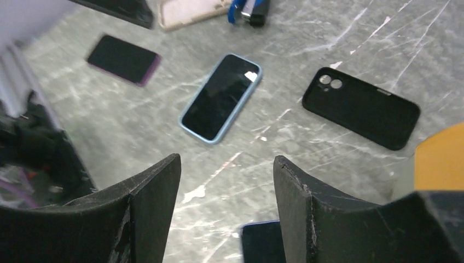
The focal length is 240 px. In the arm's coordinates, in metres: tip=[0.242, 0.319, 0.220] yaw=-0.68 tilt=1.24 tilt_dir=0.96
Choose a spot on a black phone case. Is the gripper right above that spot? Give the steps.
Black phone case: at (360, 106)
Going straight down, the gripper lands at: (263, 193)
Gap right in the image ≈ 0.148 m
Gap up in the image ≈ 0.119 m
Image right, in the arm's axes = (cos(yaw), sin(yaw)) = (cos(-0.68), sin(-0.68)) = (0.778, -0.629)
Image up, in the arm's axes = (-sin(yaw), cos(yaw)) = (0.629, 0.778)
Move = gap right × image right + gap up × image up = 0.148 × (0.778, -0.629) + 0.119 × (0.629, 0.778) = (0.190, -0.001) m
New position = tip + move = (0.242, 0.319) + (0.190, -0.001) = (0.432, 0.318) m
Length of the move = √(0.190² + (-0.001)²) = 0.190 m
Lined up (within 0.02 m)? 0.190 ≥ 0.02, so no
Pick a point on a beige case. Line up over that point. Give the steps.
Beige case: at (181, 13)
Going straight down, the gripper lands at: (263, 193)
Gap right in the image ≈ -0.144 m
Gap up in the image ≈ 0.342 m
Image right, in the arm's axes = (cos(yaw), sin(yaw)) = (cos(-0.68), sin(-0.68)) = (0.778, -0.629)
Image up, in the arm's axes = (-sin(yaw), cos(yaw)) = (0.629, 0.778)
Move = gap right × image right + gap up × image up = -0.144 × (0.778, -0.629) + 0.342 × (0.629, 0.778) = (0.103, 0.357) m
New position = tip + move = (0.242, 0.319) + (0.103, 0.357) = (0.345, 0.676) m
Length of the move = √(0.103² + 0.357²) = 0.372 m
Lined up already (within 0.02 m)? 0.372 ≥ 0.02, so no
